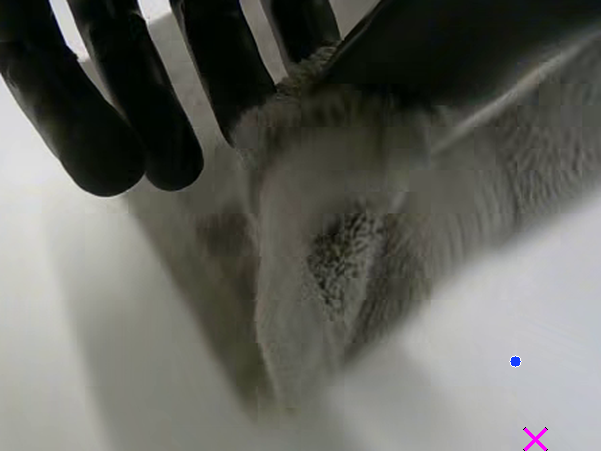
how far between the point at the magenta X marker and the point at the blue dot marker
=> 0.9 inches
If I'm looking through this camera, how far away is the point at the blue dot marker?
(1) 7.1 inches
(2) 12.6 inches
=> (1) 7.1 inches
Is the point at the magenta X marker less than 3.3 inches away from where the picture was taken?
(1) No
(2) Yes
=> (1) No
